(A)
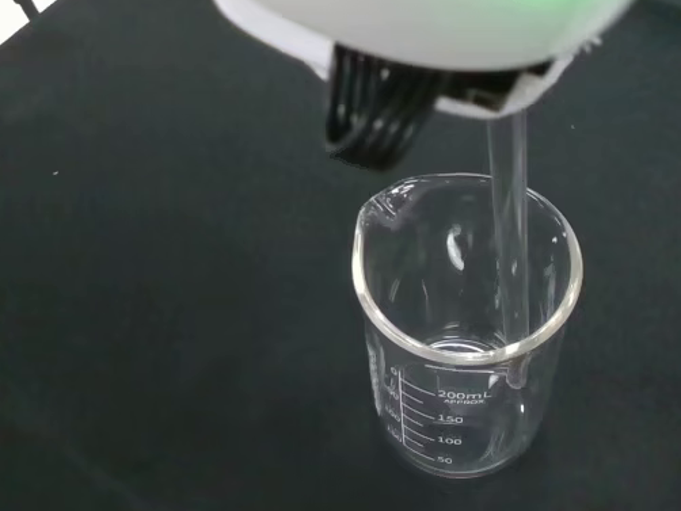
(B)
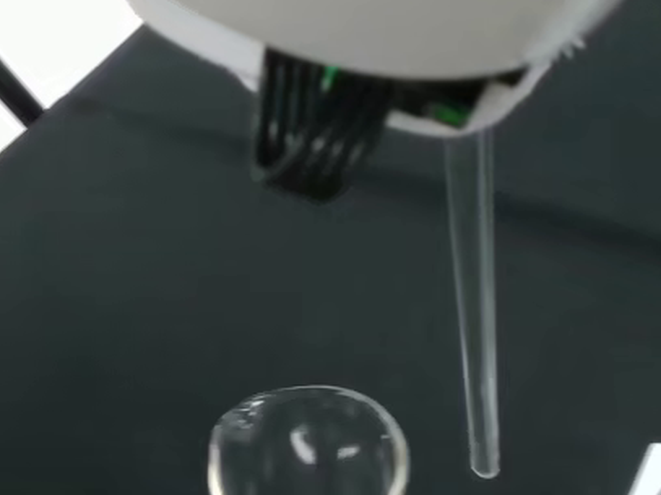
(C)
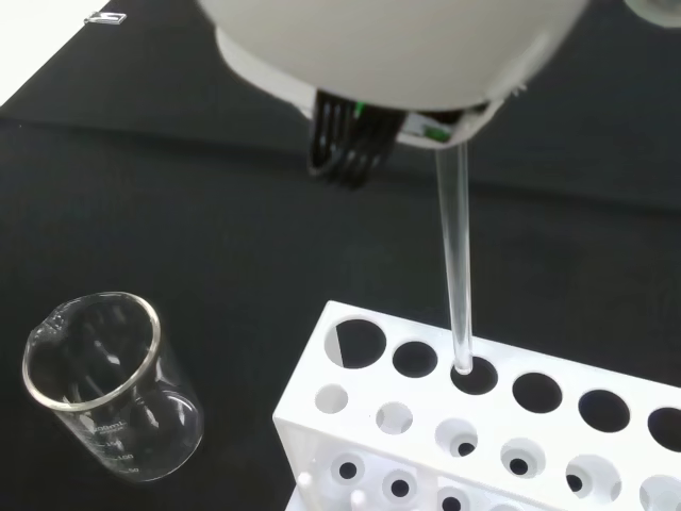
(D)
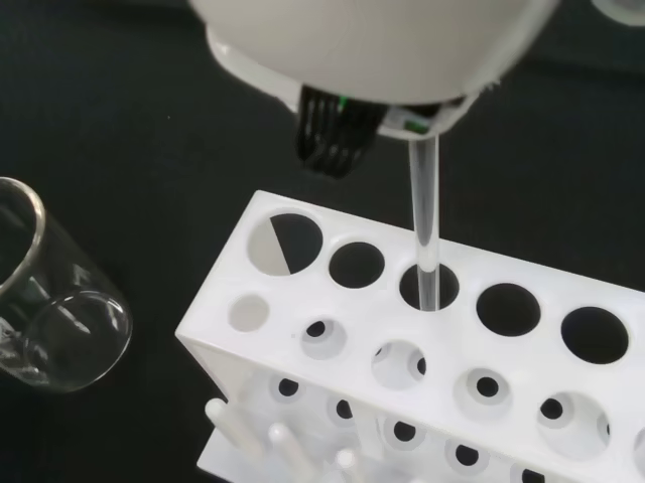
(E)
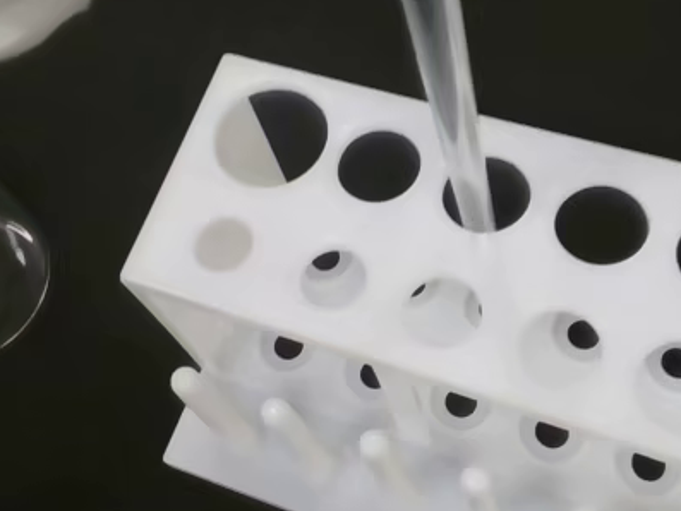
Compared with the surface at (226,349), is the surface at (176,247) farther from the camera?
No.
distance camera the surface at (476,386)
245 millimetres.
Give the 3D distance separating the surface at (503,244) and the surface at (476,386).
37 millimetres.
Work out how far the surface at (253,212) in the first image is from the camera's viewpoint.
396 millimetres.
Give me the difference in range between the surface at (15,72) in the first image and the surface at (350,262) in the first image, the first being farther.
95 millimetres.
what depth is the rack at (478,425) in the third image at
291 millimetres.
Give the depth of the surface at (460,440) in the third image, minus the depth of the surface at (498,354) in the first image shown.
147 millimetres.
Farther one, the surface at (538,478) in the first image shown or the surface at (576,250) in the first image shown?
The surface at (538,478) in the first image shown.
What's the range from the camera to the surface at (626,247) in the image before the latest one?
325 millimetres.
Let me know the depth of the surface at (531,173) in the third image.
518 millimetres.
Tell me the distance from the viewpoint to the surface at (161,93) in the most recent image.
400 millimetres.
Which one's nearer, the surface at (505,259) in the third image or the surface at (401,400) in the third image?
The surface at (401,400) in the third image.
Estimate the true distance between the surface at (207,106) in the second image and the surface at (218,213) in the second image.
110 millimetres.
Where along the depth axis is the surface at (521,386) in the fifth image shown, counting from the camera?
244 millimetres.
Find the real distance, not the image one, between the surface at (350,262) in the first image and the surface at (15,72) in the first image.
232 millimetres.
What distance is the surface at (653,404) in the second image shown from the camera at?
470 millimetres.
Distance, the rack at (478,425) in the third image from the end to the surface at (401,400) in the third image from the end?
36 millimetres.
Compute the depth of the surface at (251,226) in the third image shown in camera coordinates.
512 millimetres.
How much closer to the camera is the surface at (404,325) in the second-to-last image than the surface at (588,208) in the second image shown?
349 millimetres.
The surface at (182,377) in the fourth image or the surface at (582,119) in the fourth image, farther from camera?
The surface at (582,119) in the fourth image.
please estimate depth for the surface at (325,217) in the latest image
268 millimetres.
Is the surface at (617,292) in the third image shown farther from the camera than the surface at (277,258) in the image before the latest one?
Yes.
